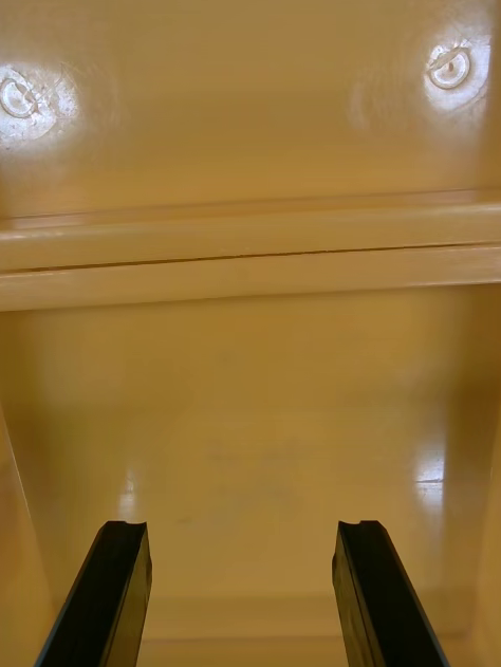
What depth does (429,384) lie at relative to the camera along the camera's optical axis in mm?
246

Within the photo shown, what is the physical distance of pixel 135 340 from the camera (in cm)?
23.6

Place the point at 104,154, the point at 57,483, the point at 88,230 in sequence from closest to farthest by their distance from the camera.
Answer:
the point at 88,230, the point at 104,154, the point at 57,483

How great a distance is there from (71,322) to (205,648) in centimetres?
25.6

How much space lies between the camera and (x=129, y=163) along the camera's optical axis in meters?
0.21

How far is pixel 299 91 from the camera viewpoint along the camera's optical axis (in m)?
0.20

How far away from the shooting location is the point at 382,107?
201 mm

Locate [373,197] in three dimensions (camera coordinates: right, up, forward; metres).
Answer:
(0.063, 0.069, 0.213)

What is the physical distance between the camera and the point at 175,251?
0.518 feet

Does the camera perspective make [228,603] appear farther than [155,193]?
Yes

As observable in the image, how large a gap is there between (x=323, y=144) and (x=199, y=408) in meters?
0.16

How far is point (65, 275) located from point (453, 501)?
26.7 centimetres

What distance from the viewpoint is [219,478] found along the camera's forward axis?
0.26 meters

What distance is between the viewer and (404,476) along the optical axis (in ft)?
0.87

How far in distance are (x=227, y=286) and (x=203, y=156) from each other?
85 millimetres

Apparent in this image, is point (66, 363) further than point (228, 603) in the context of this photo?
No

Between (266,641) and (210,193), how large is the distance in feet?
1.02

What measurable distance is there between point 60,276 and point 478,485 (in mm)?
272

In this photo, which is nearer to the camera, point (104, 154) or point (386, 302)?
point (104, 154)

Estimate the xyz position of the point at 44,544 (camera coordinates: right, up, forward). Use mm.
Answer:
(-140, -144, 279)

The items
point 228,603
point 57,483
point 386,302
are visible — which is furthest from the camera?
point 228,603

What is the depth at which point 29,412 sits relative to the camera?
0.818 feet

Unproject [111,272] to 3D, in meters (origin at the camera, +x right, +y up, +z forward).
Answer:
(-0.054, 0.024, 0.160)
